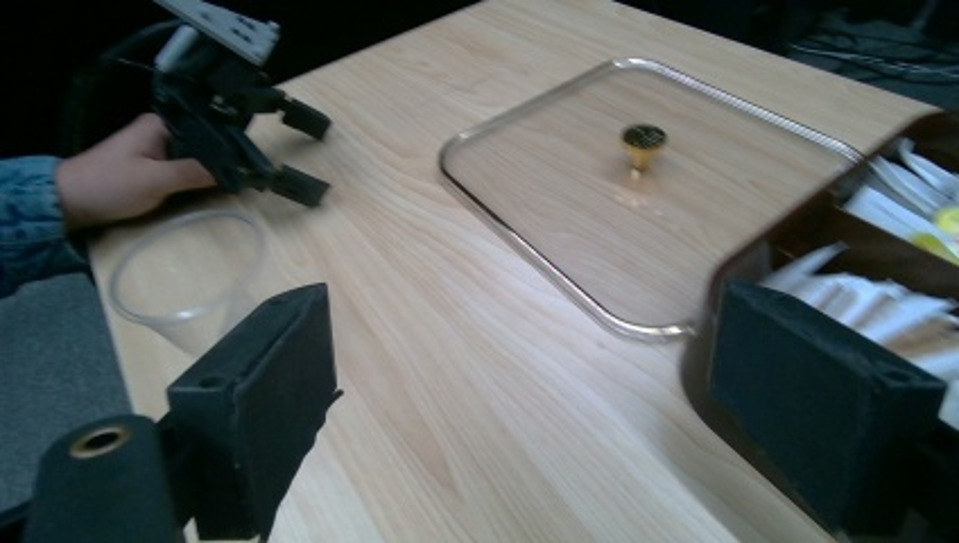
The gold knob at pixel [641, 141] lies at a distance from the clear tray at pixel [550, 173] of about 0.070 meters.
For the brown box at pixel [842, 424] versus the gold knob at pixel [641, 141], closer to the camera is the brown box.
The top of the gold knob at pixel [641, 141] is 0.029 meters above the table.
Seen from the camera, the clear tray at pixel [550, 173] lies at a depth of 0.386 meters.
